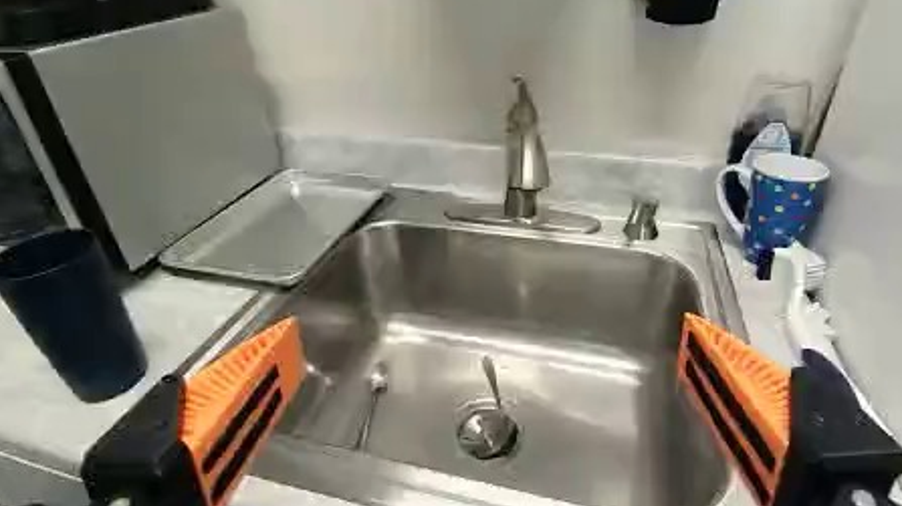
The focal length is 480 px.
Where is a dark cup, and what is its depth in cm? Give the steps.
Location: (69, 315)
Edges: (26, 238), (132, 385)
Apparent size = √((132 - 26)² + (385 - 238)²) = 181 px
Real size ≈ 18.3 cm
Distance = focal length × real size / apparent size = 480 × 18.3 / 181 = 48.5 cm
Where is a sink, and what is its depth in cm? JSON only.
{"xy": [638, 410], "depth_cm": 71.3}
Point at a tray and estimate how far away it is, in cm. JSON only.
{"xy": [277, 224], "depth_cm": 81.3}
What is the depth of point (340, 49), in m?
0.852
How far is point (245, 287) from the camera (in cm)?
66.9
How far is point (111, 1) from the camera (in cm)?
60.4
